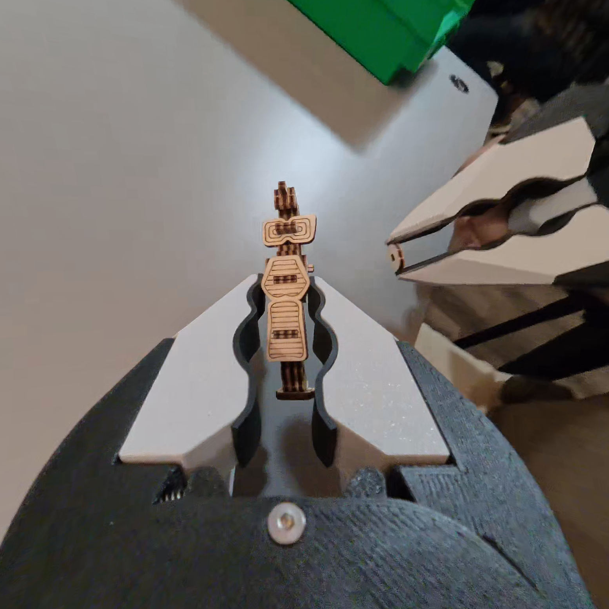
what is distance of the wooden model located at [285, 297] to the camera
In centimeters, please. No need to be exact.

12 cm

the depth at the point at [536, 244]? In centimeters, please. No need to be exact.

14 cm

Depth of the point at [394, 494] from the viewer? In centimeters, please. No need to be exact.

6 cm

Estimate how far from the lens the point at [127, 336] is. In centimeters, please. No need to be exact.

14 cm

How far from the point at [127, 336] is the wooden model located at [285, 297]? In centimeters, please. No need to be exact.

8 cm

i need the depth for the point at [550, 150]
In centimeters, please. No need to be exact.

15 cm

Is the point at [579, 445] nearer to the camera than the point at [372, 405], or the other way round?

the point at [372, 405]

How far back from the lens is the point at [73, 363]? In centimeters, please. No need to be exact.

13 cm

